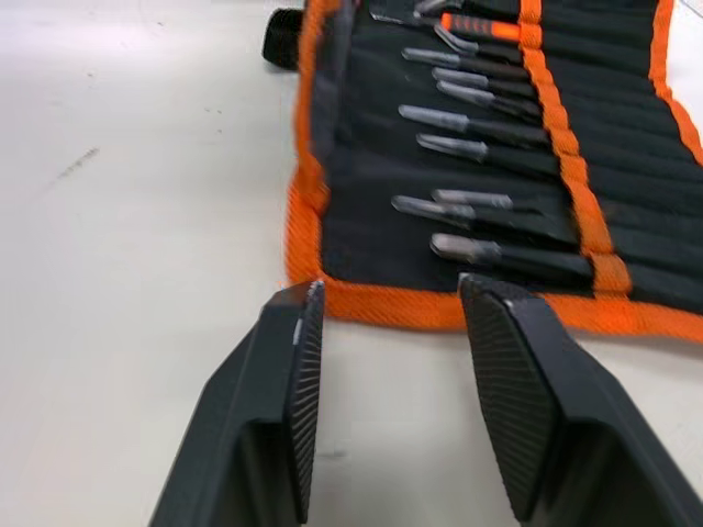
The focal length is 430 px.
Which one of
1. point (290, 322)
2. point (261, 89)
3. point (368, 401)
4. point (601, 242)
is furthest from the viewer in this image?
point (261, 89)

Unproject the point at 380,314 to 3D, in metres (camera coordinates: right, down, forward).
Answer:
(0.008, 0.014, 0.111)

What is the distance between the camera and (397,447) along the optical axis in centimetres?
9.5

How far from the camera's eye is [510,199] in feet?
0.45

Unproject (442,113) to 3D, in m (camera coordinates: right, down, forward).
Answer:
(0.034, -0.054, 0.158)

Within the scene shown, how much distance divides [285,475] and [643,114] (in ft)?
0.63

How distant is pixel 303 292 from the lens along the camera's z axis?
0.09m

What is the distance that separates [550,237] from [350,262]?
59 millimetres

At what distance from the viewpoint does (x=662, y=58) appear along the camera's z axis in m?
0.20

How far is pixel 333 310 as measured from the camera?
4.35 inches

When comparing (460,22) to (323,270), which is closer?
(323,270)

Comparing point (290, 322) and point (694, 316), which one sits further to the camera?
point (694, 316)

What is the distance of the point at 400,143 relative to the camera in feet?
0.48

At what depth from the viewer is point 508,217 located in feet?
0.42

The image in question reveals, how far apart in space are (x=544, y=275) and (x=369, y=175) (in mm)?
59

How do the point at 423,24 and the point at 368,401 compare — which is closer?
the point at 368,401

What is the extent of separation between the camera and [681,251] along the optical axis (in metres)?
0.13

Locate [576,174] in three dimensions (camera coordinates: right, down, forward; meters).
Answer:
(0.076, -0.029, 0.144)

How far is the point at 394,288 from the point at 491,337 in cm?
3.8

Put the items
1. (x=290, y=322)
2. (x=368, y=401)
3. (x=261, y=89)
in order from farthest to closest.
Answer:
(x=261, y=89) → (x=368, y=401) → (x=290, y=322)

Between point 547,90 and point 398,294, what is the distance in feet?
0.39

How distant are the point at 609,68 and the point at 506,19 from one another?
0.169 feet

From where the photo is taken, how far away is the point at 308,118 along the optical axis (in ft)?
0.38
